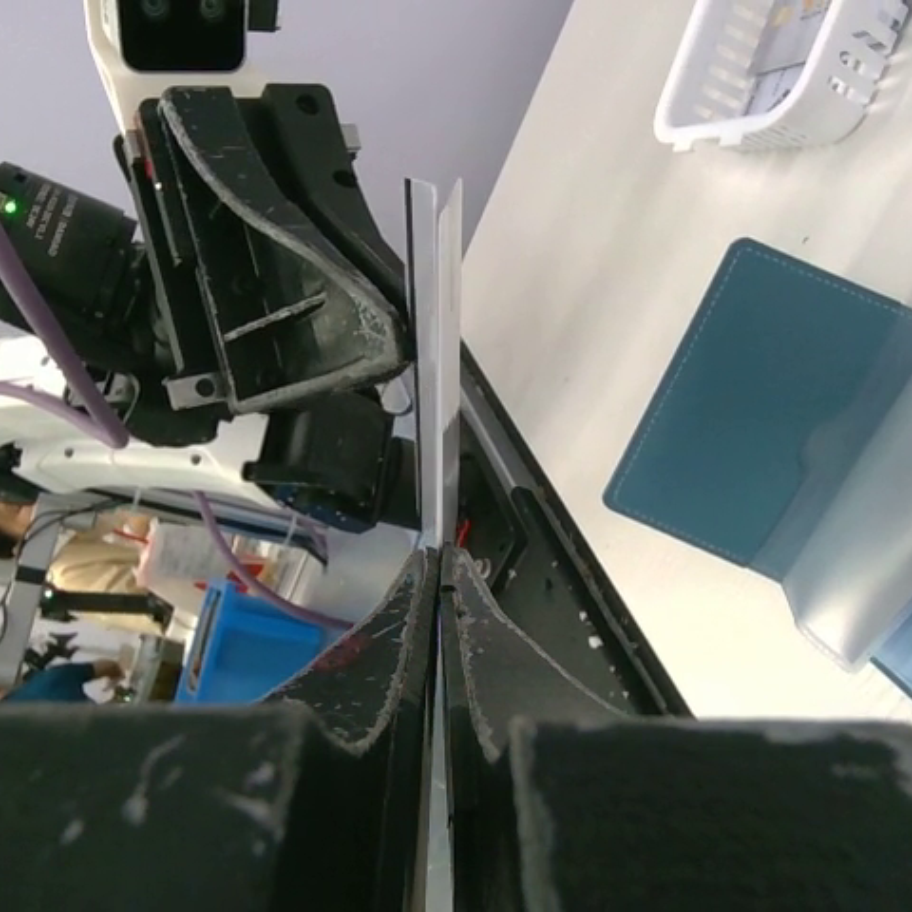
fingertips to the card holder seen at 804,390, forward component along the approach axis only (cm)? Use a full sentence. The gripper's remaining advance to be level with the card holder seen at 804,390 is 9.6 cm.
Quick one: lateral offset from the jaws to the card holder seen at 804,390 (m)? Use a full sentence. To be in line with the card holder seen at 804,390, the fingertips should slide 0.119 m to the right.
